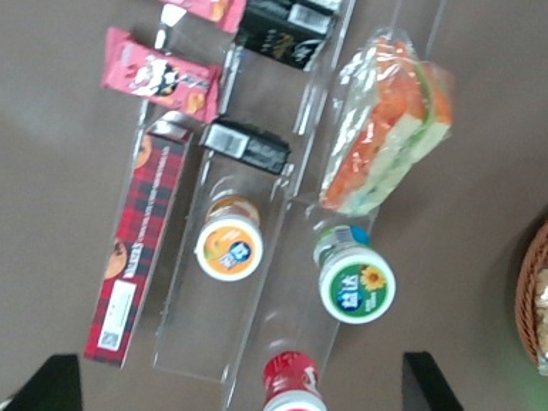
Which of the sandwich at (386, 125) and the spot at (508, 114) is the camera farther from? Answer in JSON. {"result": "spot at (508, 114)"}
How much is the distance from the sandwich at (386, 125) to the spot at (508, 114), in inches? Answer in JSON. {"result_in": 12.1}
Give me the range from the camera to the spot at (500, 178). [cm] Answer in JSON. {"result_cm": 62.5}
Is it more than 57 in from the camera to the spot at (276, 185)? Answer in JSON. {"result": false}
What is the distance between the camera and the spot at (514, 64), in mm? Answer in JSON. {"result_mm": 590}
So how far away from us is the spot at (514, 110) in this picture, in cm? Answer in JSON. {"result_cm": 60.3}
